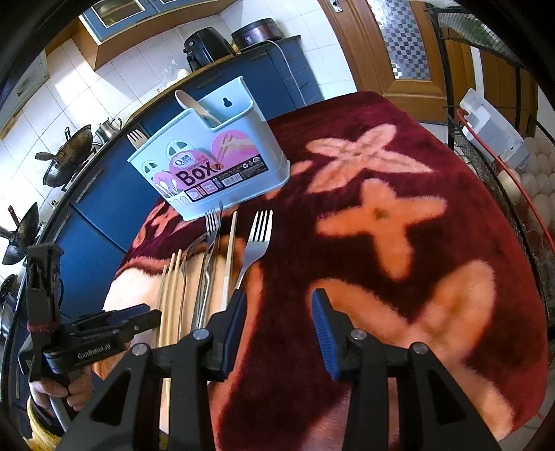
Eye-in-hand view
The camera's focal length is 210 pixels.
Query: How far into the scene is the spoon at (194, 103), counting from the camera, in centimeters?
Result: 21.6 cm
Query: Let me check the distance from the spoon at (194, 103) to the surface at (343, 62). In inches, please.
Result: 56.1 in
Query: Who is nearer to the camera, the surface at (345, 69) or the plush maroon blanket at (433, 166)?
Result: The plush maroon blanket at (433, 166)
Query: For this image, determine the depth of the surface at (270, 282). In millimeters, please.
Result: 169 mm
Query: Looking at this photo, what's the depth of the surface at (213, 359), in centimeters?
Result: 6.9 cm
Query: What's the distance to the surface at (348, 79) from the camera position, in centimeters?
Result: 112.6 cm
